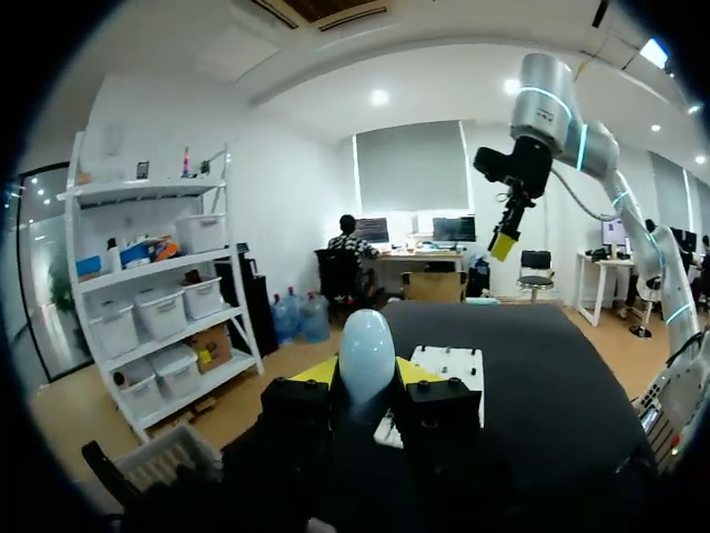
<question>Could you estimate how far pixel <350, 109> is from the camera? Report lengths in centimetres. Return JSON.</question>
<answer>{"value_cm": 227.3}</answer>
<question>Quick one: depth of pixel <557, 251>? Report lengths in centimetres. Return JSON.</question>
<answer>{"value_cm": 223.8}</answer>
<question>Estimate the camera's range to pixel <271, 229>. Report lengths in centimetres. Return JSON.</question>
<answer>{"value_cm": 223.8}</answer>
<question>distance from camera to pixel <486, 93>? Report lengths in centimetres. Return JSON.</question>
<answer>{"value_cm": 172.0}</answer>
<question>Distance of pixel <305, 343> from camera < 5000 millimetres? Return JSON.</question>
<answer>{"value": true}</answer>
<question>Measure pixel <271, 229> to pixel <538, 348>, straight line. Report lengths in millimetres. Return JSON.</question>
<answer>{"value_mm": 2361}</answer>
